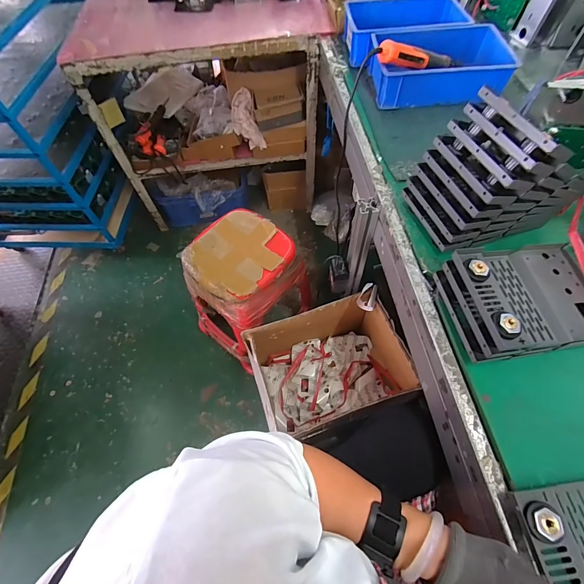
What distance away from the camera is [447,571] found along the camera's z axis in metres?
0.29

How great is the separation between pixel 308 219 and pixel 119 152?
847 mm

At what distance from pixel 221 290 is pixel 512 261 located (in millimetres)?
642

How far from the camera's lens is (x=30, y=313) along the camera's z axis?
1.35 meters

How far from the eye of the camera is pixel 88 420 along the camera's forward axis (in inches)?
45.08

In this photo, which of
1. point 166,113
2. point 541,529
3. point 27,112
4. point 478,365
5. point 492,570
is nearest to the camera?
point 492,570

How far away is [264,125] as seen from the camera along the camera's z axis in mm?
1187

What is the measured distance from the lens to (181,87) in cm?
140.0

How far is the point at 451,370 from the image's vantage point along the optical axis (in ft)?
1.51

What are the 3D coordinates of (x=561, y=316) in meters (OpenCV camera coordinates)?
(0.380, 0.035, 0.446)

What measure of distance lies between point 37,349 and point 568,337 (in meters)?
1.64

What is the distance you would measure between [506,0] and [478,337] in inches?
39.89

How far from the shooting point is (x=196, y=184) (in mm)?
1396

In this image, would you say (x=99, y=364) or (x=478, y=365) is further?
(x=99, y=364)

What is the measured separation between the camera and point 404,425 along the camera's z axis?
1.858 ft

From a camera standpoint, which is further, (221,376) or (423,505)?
(221,376)

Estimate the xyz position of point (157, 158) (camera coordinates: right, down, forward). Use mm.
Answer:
(-519, -513, 1217)

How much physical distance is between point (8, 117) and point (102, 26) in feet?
1.46

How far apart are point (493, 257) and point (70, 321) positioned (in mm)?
1526

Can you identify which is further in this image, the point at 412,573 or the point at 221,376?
the point at 221,376

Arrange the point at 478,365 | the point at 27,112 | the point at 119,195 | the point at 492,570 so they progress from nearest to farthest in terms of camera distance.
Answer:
1. the point at 492,570
2. the point at 478,365
3. the point at 27,112
4. the point at 119,195

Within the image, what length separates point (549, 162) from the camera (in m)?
0.44

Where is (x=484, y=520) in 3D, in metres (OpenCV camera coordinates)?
(0.255, 0.304, 0.419)
